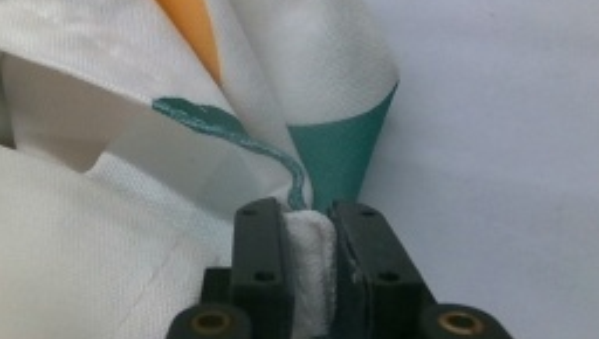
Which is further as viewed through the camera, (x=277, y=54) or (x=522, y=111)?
(x=522, y=111)

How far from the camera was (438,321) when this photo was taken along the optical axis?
0.069m

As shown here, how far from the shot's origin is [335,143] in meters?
0.151

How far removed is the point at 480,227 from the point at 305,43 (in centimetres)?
8.0

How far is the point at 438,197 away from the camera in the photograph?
0.566 feet

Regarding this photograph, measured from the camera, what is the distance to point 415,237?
0.167m

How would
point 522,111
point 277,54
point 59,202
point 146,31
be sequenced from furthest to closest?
1. point 522,111
2. point 277,54
3. point 146,31
4. point 59,202

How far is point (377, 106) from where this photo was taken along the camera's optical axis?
0.528 feet

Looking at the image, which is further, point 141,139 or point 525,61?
point 525,61

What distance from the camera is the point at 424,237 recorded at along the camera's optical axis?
16.7cm

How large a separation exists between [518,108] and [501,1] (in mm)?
49

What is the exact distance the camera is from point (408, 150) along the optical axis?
182 millimetres

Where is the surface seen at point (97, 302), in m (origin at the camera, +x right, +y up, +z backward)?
(-0.036, -0.024, -0.086)

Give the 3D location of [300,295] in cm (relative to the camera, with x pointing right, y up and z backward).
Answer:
(0.0, -2.3, -9.0)

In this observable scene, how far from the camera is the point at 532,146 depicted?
17.7 cm

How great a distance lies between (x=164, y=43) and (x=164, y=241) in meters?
0.048

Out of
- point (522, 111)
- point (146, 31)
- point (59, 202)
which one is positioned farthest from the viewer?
point (522, 111)

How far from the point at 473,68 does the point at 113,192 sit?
0.142m

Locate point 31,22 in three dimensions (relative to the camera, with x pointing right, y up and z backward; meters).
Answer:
(-0.059, 0.032, -0.110)

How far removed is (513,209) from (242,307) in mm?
122

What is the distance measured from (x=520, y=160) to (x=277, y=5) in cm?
9.4

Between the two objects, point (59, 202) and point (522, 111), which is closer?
point (59, 202)

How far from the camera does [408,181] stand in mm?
177
